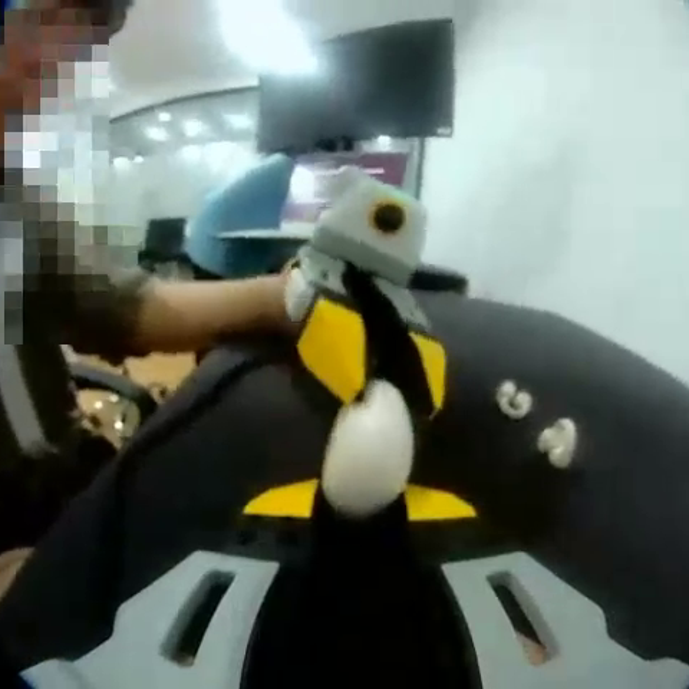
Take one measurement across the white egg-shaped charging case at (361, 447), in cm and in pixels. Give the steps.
Real size ≈ 3.0 cm
Endpoints: (329, 438), (412, 462)
Apparent size = sqrt((412 - 329)^2 + (462 - 438)^2) = 86 px
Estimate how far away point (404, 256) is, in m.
0.204
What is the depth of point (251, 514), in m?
0.078
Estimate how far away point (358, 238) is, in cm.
19.4
